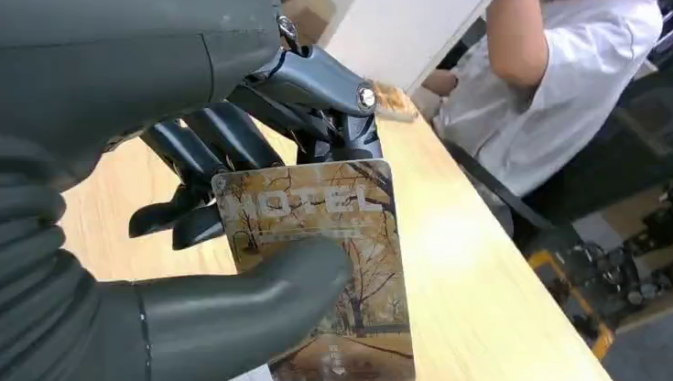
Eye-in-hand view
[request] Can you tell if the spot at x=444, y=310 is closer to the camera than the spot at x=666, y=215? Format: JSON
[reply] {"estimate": true}
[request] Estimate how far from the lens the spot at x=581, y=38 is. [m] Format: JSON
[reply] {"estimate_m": 0.626}
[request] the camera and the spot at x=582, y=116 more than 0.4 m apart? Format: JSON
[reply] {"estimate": true}
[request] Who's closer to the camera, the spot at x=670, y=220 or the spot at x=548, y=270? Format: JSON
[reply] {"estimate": "spot at x=670, y=220"}
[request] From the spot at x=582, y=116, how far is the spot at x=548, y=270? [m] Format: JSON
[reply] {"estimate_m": 1.351}
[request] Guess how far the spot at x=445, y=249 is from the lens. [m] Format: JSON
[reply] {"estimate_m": 0.403}
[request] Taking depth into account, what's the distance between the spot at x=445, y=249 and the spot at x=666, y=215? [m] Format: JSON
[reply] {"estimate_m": 1.562}
